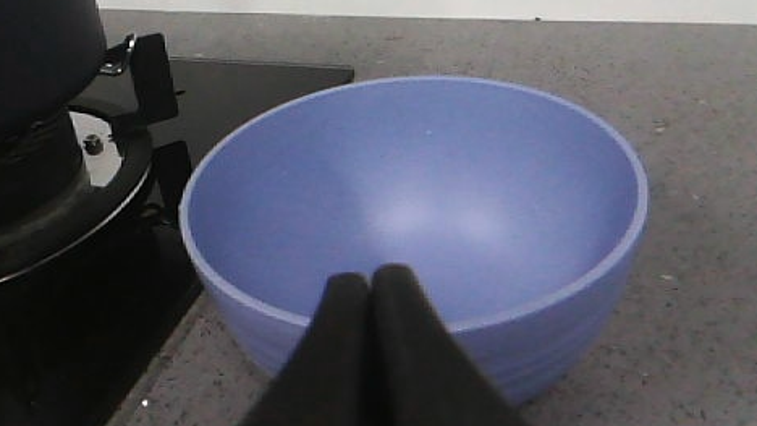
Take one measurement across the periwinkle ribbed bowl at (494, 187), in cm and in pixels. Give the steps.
Real span ≈ 13.7 cm
Edge pixels: (183, 203), (631, 256)
Span in pixels = sqrt((631 - 183)^2 + (256 - 203)^2) = 451 px
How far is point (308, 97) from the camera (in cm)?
31.4
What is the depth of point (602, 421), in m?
0.255
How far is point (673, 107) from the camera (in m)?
0.433
